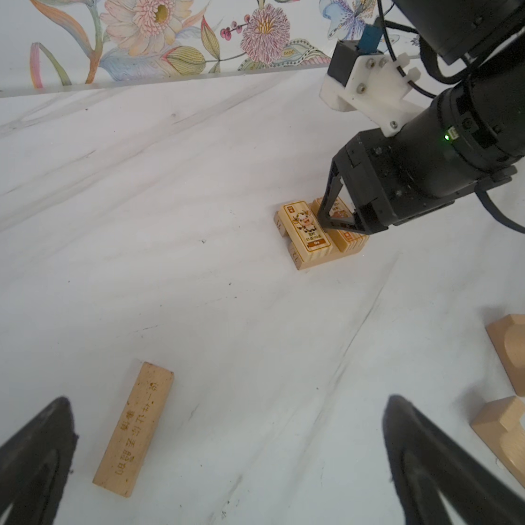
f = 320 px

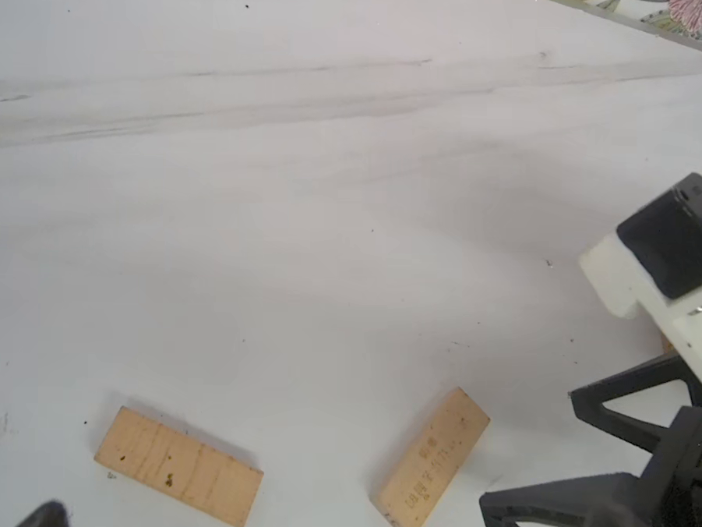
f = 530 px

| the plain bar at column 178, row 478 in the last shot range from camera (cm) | 24.4 |
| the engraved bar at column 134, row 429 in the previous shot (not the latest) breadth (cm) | 2.6 |
